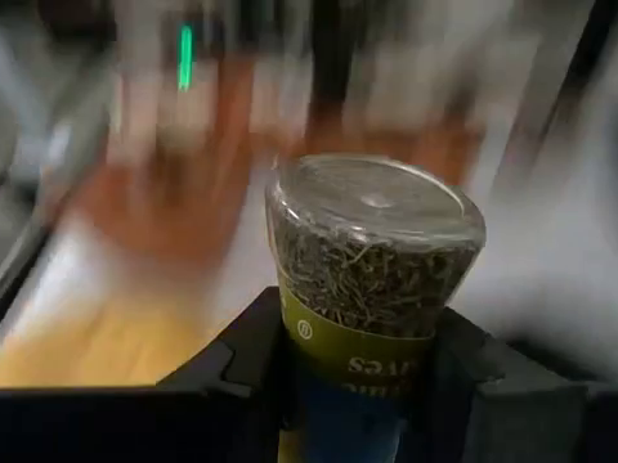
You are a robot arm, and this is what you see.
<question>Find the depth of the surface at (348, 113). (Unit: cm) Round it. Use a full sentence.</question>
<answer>The surface at (348, 113) sits 66cm from the camera.</answer>
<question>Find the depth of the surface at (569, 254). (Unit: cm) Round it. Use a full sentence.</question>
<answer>The surface at (569, 254) sits 48cm from the camera.</answer>
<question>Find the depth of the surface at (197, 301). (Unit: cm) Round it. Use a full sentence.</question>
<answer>The surface at (197, 301) sits 45cm from the camera.</answer>
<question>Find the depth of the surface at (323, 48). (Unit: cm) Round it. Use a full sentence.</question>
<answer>The surface at (323, 48) sits 59cm from the camera.</answer>
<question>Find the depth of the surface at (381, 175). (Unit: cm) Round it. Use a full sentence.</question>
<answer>The surface at (381, 175) sits 10cm from the camera.</answer>
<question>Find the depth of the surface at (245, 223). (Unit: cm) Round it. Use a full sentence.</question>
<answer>The surface at (245, 223) sits 54cm from the camera.</answer>
